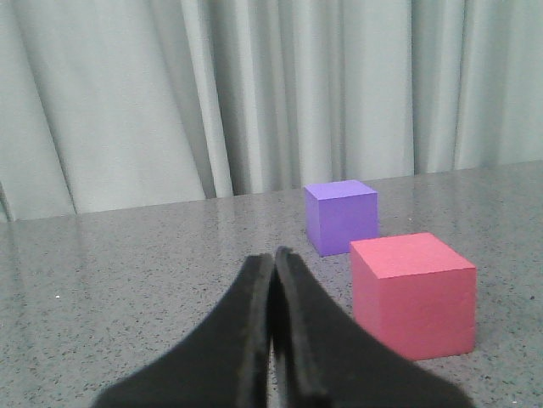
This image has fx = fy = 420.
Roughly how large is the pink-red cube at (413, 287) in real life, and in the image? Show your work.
True size: about 8.2 cm
Edges: (411, 234), (418, 359)
Size in pixels = sqrt((418 - 411)^2 + (359 - 234)^2) = 125 px
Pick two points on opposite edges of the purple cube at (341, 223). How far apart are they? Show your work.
True size: about 7.8 cm
Edges: (340, 181), (343, 253)
Size in pixels = sqrt((343 - 340)^2 + (253 - 181)^2) = 72 px
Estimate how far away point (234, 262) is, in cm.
42.6
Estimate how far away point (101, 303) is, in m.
0.367
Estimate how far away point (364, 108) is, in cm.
68.0
